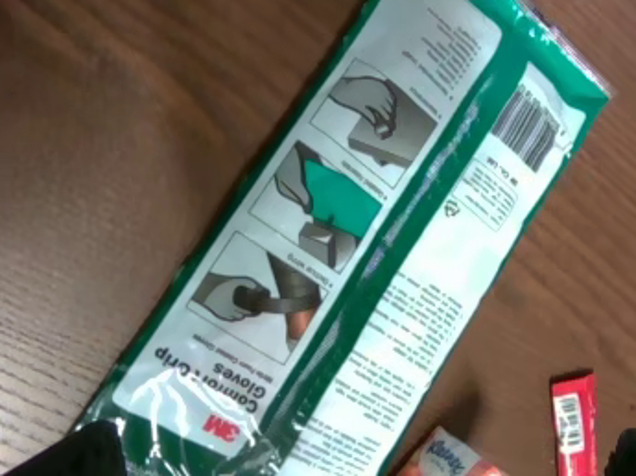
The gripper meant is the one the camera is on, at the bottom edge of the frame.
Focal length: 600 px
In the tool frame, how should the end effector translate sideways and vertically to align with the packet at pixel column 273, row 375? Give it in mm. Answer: Left by 42 millimeters, then down by 96 millimeters.
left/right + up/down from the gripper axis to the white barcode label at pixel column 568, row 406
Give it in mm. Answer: Right by 113 millimeters, then down by 159 millimeters.
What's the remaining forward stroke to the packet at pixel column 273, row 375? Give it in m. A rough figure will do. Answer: Approximately 0.14 meters.
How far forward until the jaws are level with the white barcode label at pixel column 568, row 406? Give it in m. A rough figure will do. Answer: Approximately 0.20 meters.
